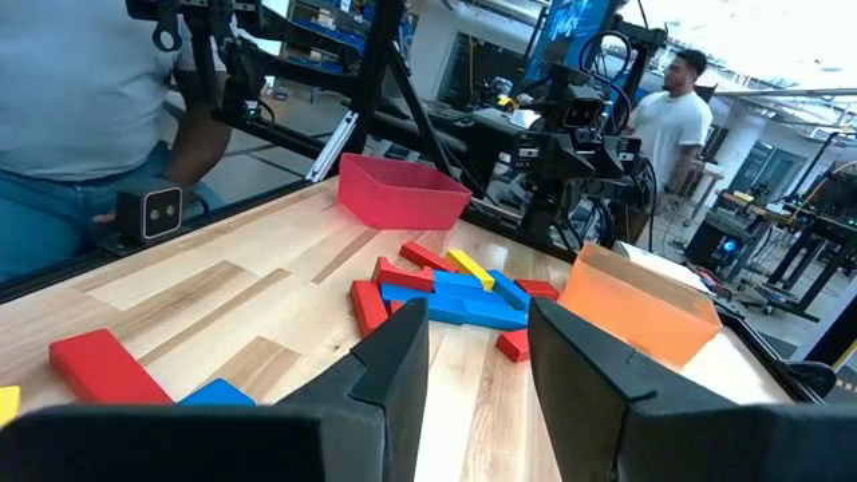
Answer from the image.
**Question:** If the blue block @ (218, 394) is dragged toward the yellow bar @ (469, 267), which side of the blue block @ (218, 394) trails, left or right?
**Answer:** left

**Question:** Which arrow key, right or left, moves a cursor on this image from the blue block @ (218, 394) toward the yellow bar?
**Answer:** right

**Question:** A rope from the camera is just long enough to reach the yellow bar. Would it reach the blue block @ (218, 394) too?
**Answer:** yes

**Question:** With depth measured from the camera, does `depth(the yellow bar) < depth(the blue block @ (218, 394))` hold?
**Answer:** no

